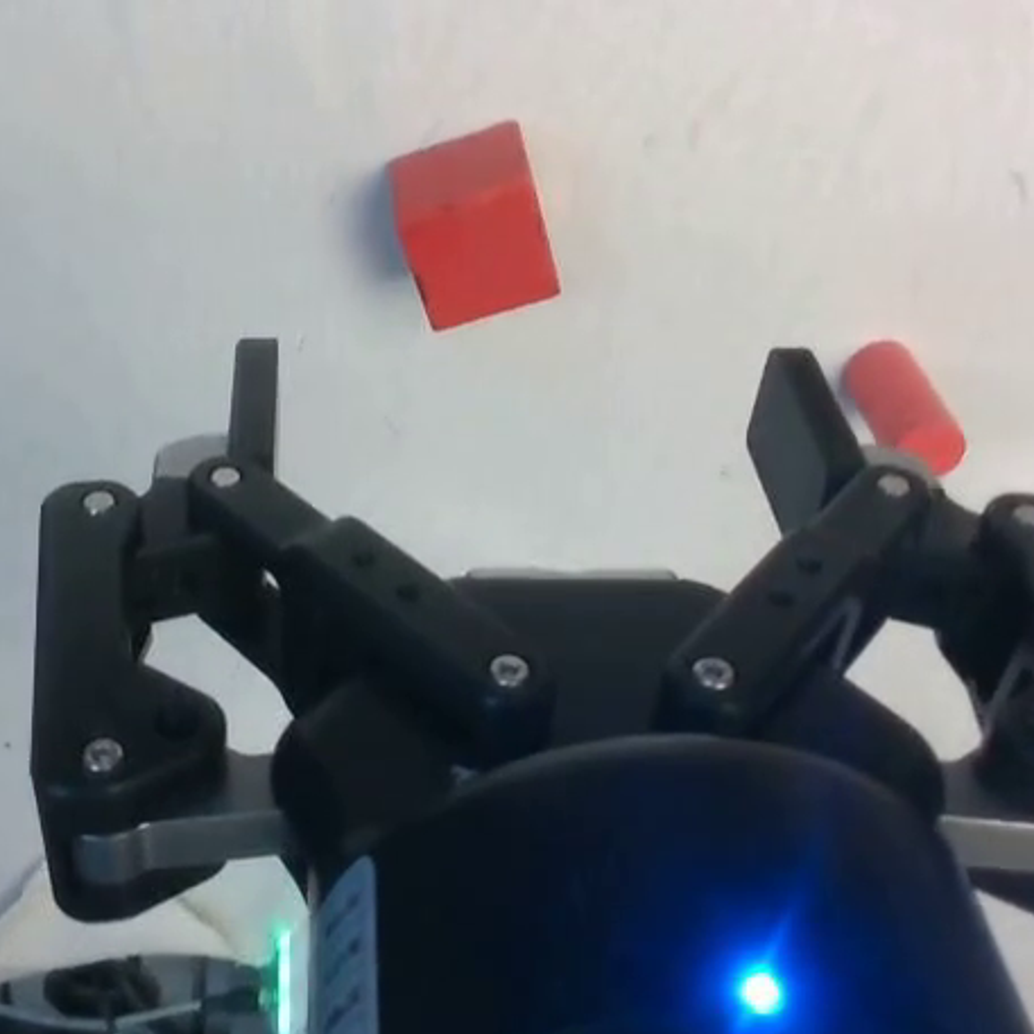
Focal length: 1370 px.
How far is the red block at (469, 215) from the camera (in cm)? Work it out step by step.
True span ≈ 6.4 cm
Opposite edges: (447, 144), (499, 310)
Apparent span = √((499 − 447)² + (310 − 144)²) = 174 px
Distance = focal length × true span ÷ apparent span = 1370 × 6.4 ÷ 174 = 50.4 cm
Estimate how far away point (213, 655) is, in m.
0.677
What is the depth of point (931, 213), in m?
0.535
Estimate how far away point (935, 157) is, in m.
0.521
